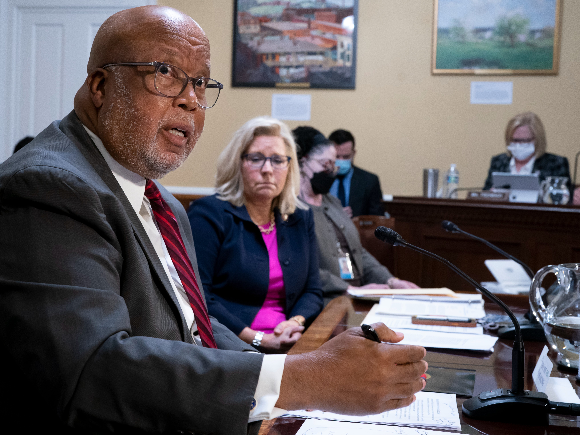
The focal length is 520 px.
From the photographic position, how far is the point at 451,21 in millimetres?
5000

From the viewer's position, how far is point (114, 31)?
1081 mm

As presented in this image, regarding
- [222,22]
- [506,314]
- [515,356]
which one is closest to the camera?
[515,356]

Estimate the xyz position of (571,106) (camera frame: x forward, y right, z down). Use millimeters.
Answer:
(4863, 2618, -1031)

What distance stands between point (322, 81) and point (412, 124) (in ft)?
3.26

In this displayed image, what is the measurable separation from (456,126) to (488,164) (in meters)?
0.47

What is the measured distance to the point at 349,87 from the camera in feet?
17.2

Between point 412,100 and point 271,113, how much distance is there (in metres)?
1.42

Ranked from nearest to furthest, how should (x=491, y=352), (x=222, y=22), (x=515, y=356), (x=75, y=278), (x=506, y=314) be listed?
1. (x=75, y=278)
2. (x=515, y=356)
3. (x=491, y=352)
4. (x=506, y=314)
5. (x=222, y=22)

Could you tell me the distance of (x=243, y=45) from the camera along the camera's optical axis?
17.6 ft

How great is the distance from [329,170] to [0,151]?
379cm

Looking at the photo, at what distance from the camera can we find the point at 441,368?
125 centimetres

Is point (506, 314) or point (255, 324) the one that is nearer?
point (506, 314)

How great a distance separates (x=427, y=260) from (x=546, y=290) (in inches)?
72.6

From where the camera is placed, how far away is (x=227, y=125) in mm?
5512

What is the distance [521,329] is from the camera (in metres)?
1.56

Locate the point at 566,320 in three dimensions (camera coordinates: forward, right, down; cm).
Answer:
(126, 67, 25)

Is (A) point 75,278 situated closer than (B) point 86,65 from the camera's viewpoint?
Yes

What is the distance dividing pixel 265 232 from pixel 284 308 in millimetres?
329

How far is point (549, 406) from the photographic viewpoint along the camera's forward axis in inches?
38.6

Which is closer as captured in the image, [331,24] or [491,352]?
[491,352]

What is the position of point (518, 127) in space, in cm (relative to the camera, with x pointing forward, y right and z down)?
(449, 196, -77)

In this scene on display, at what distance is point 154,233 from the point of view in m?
1.17
